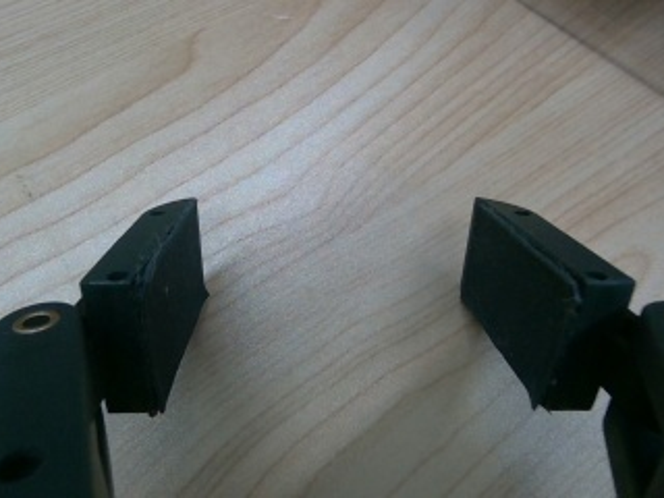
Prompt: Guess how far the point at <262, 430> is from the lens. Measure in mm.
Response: It's about 91 mm away.

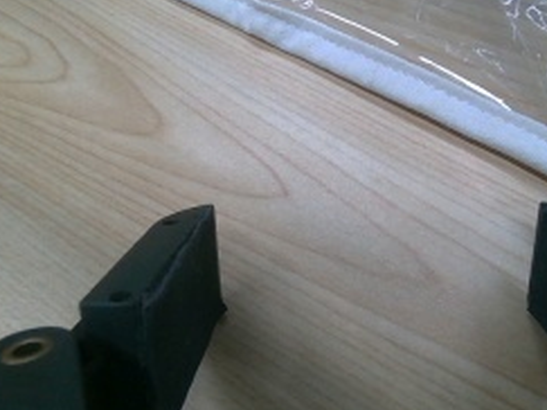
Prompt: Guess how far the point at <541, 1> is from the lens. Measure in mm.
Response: It's about 145 mm away.

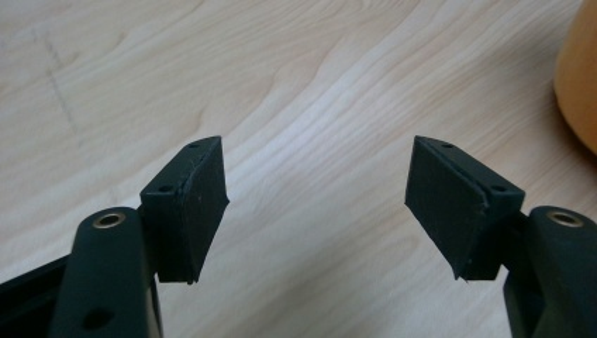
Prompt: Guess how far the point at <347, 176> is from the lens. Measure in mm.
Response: It's about 165 mm away.

